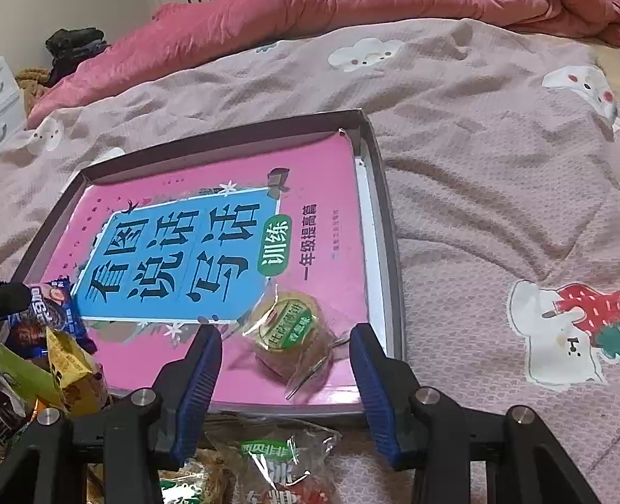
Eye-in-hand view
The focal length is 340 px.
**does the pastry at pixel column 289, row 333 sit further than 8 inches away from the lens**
no

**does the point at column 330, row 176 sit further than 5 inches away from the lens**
yes

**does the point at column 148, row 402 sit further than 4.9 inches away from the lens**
no

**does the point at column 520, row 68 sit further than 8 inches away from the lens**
yes

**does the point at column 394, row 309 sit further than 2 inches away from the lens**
yes

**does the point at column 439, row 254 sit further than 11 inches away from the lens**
no

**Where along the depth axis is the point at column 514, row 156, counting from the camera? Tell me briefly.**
The depth is 8 inches.

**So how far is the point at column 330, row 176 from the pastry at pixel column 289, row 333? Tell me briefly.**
It comes to 5 inches.

